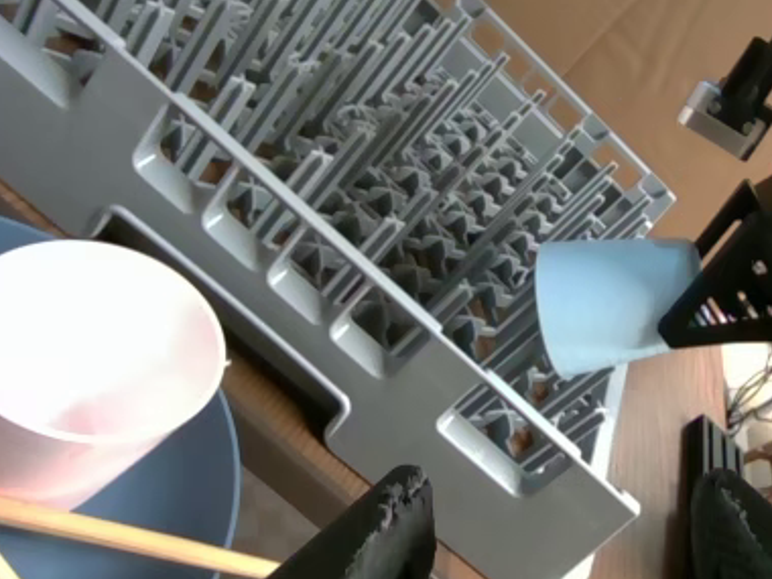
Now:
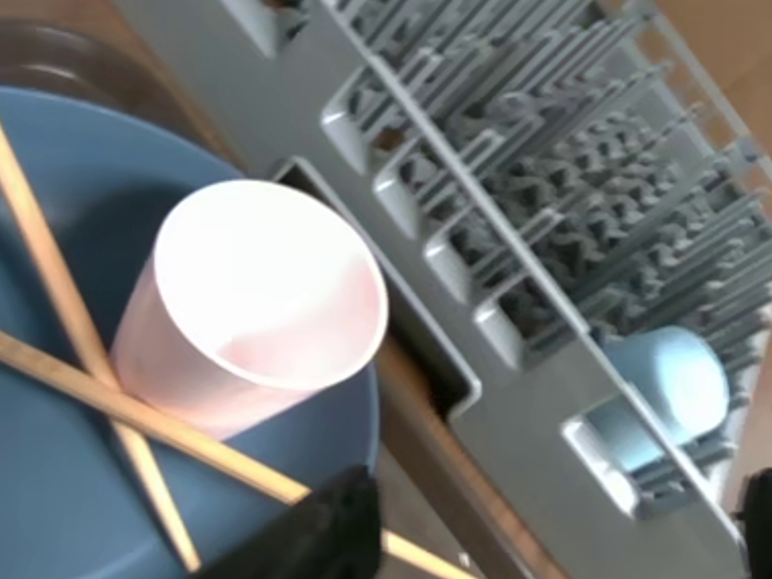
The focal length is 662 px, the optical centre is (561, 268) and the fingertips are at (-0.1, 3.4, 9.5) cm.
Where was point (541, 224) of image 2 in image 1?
[386, 234]
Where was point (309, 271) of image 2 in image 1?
[137, 323]
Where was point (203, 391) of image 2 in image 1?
[35, 464]
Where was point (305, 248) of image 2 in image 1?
[127, 302]
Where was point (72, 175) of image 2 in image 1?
out of view
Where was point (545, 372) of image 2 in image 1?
[409, 376]
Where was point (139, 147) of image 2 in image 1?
out of view
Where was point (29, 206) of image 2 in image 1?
out of view
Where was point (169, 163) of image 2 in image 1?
out of view
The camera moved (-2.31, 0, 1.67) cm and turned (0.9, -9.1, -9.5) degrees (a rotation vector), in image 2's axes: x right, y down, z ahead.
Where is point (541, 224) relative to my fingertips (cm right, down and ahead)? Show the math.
Match in image 1: (386, 234)
Lens distortion: small
Corrected for the turn = (386, 234) rotated by (-0.9, 9.1, 9.5) degrees = (501, 226)
Disparity in x = 501 − 541 = -40 px
Pixels from centre = 501 − 561 = -60 px
Depth = (focal length × move right − pixels from centre × move ahead) / disparity = (662 × (-2.31) − (-60) × 1.67) / (-40) = (-1529.22 − (-100.2)) / (-40) = -1429.02 / (-40) = 35.7 cm
Right of the camera = (x − centre x) × depth / focal length = (541 − 561) × 35.7 / 662 = -1.1 cm
Down from the camera = (y − centre y) × depth / focal length = (224 − 268) × 35.7 / 662 = -2.4 cm
From the fingertips = (right, down, depth) − fingertips = (-1.1, -2.4, 35.7) − (-0.1, 3.4, 9.5) = (-1.0, -5.8, 26.2) cm
Would the fingertips close on that exact spot? no
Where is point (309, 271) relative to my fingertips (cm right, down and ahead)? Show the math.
Match in image 1: (137, 323)
Lens distortion: too large to triangulate
Depth by eye ≈ 24.1 cm
Right of the camera = (x − centre x) × depth / focal length = (309 − 561) × 24.1 / 662 = -9.2 cm
Down from the camera = (y − centre y) × depth / focal length = (271 − 268) × 24.1 / 662 = 0.1 cm
From the fingertips = (right, down, depth) − fingertips = (-9.2, 0.1, 24.1) − (-0.1, 3.4, 9.5) = (-9.1, -3.3, 14.6) cm
Would the fingertips close on that exact spot? no
